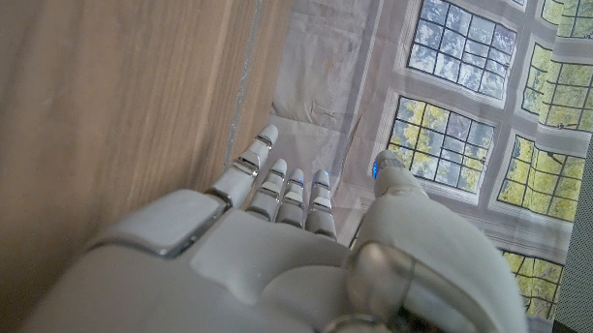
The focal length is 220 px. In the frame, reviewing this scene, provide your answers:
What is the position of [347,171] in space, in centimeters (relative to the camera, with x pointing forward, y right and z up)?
(50.5, 12.1, -1.2)

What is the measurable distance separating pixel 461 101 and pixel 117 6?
0.641m

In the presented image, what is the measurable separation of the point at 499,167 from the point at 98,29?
743mm

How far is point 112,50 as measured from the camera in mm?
87

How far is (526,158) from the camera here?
0.537 meters

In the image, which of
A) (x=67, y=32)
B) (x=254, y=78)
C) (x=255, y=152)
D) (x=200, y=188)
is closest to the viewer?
(x=67, y=32)

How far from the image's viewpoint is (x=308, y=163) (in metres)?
0.505

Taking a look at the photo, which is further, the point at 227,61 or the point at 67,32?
the point at 227,61

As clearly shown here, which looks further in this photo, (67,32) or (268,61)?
(268,61)

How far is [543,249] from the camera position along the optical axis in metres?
0.580

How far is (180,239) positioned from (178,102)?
0.332 ft

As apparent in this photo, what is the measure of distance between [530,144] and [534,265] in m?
0.321

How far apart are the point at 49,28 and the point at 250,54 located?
8.56 inches

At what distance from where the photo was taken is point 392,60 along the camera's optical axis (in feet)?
1.650

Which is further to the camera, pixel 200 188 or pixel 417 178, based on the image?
pixel 417 178

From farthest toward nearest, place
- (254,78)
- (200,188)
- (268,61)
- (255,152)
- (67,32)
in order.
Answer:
1. (268,61)
2. (254,78)
3. (200,188)
4. (255,152)
5. (67,32)

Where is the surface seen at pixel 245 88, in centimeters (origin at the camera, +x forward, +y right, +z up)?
(27.3, -6.3, 9.0)

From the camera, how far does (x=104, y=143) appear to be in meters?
0.090

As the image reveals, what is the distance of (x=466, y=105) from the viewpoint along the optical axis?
0.514m

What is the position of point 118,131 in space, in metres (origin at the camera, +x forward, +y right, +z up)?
(0.096, -0.076, 0.014)

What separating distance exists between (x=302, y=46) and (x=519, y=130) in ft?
1.922

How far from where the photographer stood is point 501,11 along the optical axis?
1.696ft

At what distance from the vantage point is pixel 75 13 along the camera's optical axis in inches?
2.83
